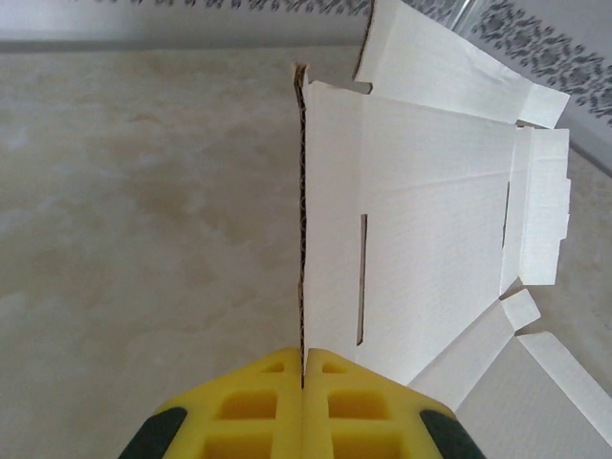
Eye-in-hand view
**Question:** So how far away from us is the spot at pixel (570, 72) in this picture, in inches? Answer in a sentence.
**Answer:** The spot at pixel (570, 72) lies at roughly 24.6 in from the camera.

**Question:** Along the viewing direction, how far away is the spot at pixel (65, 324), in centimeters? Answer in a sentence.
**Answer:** In camera coordinates, the spot at pixel (65, 324) has a depth of 20.5 cm.

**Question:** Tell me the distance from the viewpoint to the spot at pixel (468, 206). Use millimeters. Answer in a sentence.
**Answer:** The estimated depth of the spot at pixel (468, 206) from the camera is 211 mm.

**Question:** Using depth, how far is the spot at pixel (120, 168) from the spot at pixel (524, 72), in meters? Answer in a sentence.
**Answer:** The direct distance between the spot at pixel (120, 168) and the spot at pixel (524, 72) works out to 0.713 m.

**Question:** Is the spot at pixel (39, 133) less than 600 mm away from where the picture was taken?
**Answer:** Yep

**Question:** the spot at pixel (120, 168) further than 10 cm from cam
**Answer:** Yep

